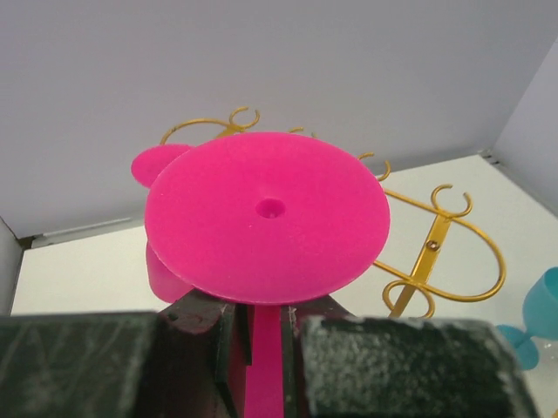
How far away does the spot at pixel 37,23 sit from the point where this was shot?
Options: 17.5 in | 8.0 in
17.5 in
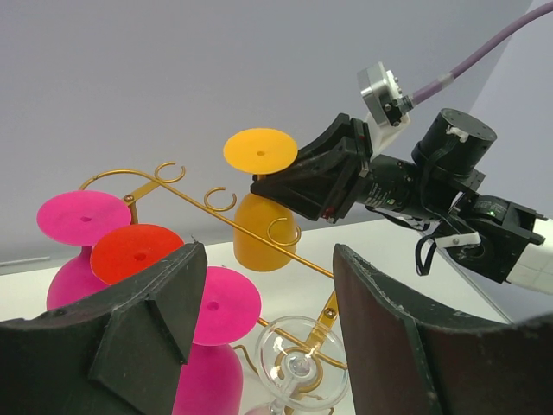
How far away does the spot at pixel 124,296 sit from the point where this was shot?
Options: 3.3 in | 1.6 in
3.3 in
